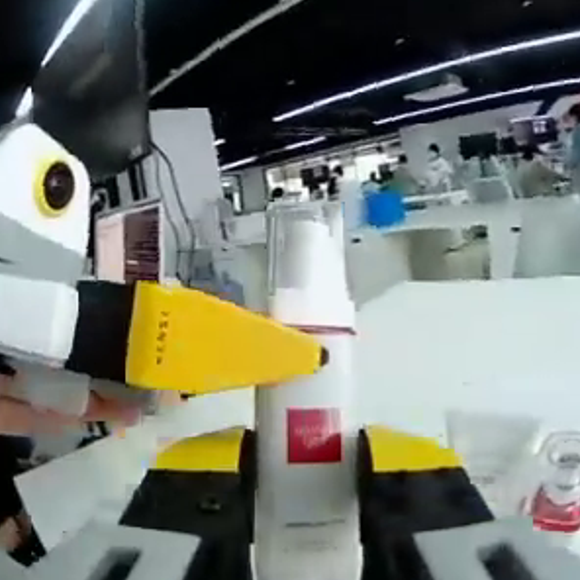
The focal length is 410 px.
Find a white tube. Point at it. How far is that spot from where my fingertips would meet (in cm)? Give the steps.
Where the fingertips would meet: at (344, 416), depth ≈ 12.8 cm
White tube: at (306, 420), depth ≈ 10.5 cm
Ahead = object depth − fingertip depth = 10.5 − 12.8 = -2.3 cm
Right of the fingertips ≈ -1.2 cm
Down from the fingertips ≈ -0.9 cm
Distance = √(ahead² + right² + down²) = √((-2.3)² + (-1.2)² + (-0.9)²) = 2.7 cm
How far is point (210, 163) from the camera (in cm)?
484.6
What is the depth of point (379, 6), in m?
3.16
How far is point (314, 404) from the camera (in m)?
0.11
